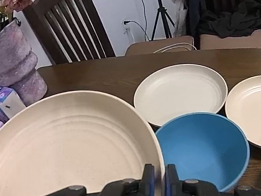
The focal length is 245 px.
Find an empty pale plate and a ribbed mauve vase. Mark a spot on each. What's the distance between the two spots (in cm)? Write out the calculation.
Empty pale plate: at (180, 94), depth ≈ 53.5 cm
Ribbed mauve vase: at (10, 63), depth ≈ 53.0 cm
Gap across the image ≈ 43.5 cm
Depth gap = 53.5 − 53.0 = 0.5 cm
Total distance = √(gap across the image² + depth gap²) = √(43.5² + 0.5²) = 43.5 cm
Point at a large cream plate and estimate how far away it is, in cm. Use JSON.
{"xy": [59, 155], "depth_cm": 18.9}
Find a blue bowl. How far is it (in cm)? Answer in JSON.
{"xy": [203, 148], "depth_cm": 40.4}
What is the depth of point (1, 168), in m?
0.183
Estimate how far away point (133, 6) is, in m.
1.687
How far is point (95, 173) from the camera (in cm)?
17.5
